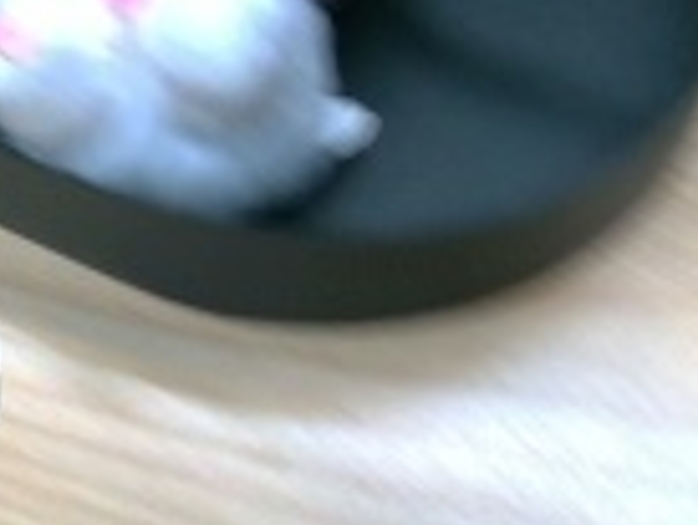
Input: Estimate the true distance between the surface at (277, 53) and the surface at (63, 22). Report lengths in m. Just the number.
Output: 0.030
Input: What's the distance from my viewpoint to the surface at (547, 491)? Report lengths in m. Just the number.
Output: 0.169
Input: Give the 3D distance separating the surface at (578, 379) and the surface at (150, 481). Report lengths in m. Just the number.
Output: 0.069
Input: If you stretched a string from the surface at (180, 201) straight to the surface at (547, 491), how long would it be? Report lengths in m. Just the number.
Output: 0.071
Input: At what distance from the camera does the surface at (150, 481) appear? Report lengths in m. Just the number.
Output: 0.168
